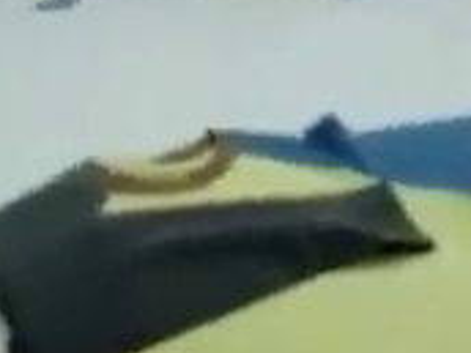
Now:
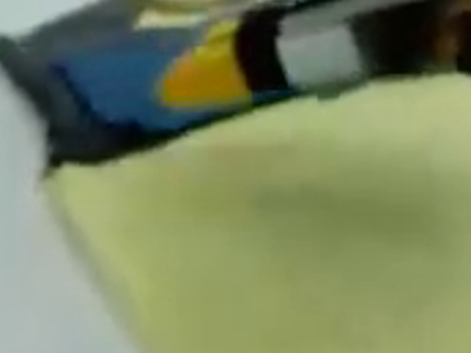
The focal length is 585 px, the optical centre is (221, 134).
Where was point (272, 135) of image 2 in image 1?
[246, 339]
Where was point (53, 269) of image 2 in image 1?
out of view
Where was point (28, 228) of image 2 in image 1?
out of view
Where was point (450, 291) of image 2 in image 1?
out of view
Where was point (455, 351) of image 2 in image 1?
out of view
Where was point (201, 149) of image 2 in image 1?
out of view
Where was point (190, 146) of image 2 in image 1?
out of view
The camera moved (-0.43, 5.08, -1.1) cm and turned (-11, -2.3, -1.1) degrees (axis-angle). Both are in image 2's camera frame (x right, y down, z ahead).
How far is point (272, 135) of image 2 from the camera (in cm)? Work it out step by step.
Same point in image 1: (246, 339)
Lens distortion: too large to triangulate
Depth ≈ 32.7 cm
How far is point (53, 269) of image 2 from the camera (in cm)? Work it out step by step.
Same point in image 1: out of view, so can't triangulate
Depth ≈ 24.5 cm
